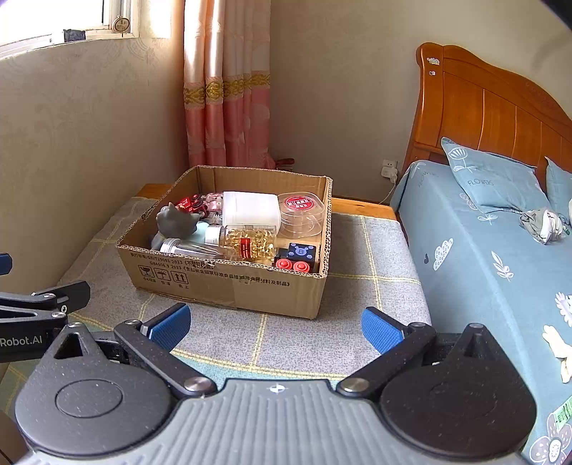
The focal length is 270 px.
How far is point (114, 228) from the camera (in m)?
0.425
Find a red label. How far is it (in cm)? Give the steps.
Position in the image: (296, 202)
Edges: (285, 203), (314, 203)
Apparent span = 314 - 285 = 29 px
Real span: about 4.5 cm
Distance = focal length * real span / apparent span = 270 * 4.5 / 29 = 41.9 cm
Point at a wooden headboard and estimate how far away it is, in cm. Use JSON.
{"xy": [485, 107], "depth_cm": 88.2}
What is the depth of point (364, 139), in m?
1.260
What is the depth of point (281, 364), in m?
0.267
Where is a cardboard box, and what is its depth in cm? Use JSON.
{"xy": [235, 284], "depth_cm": 28.5}
